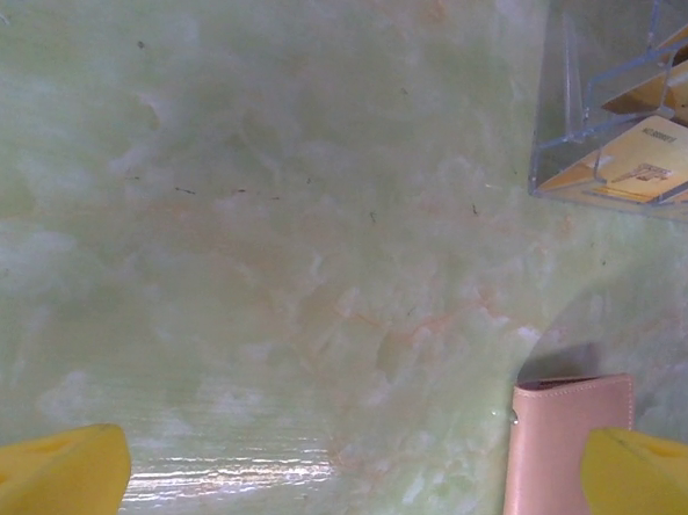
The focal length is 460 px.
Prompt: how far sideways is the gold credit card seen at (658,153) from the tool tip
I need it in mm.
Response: 133 millimetres to the right

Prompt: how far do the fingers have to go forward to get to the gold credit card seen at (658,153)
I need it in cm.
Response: 13 centimetres

